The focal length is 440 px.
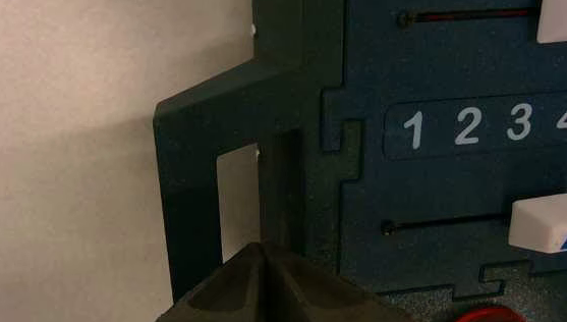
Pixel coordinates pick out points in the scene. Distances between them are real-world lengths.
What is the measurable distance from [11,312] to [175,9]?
161 millimetres

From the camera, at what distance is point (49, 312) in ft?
0.66

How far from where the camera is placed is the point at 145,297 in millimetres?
208

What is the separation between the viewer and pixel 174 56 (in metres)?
0.18

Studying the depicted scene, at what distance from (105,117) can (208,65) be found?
0.157ft

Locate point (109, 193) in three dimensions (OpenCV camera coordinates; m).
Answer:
(-0.077, 0.014, 0.187)

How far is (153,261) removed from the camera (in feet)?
0.67

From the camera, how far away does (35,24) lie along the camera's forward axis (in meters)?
0.16

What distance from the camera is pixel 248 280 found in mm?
103

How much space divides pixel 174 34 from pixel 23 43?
5.8cm

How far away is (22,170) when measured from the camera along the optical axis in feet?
0.58

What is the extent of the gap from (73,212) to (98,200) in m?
0.01

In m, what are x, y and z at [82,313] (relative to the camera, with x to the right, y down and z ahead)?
(-0.098, 0.075, 0.203)

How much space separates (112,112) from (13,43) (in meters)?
0.04

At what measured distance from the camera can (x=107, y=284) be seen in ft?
0.66

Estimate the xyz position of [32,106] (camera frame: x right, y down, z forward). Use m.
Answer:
(-0.102, -0.022, 0.169)

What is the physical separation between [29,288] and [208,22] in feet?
0.48

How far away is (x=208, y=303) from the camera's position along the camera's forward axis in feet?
0.29
